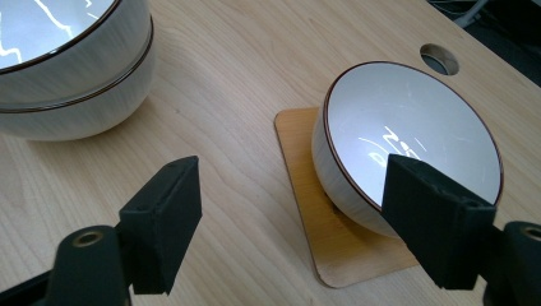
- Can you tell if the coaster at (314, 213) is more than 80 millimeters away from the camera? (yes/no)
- Yes
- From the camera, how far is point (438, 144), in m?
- I'd say 0.20 meters.
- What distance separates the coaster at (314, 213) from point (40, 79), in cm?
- Somewhere around 17 centimeters.
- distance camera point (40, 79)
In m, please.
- Estimated at 0.12 meters.
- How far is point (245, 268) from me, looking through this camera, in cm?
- Estimated at 17 centimeters.
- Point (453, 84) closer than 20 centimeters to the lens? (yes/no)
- No
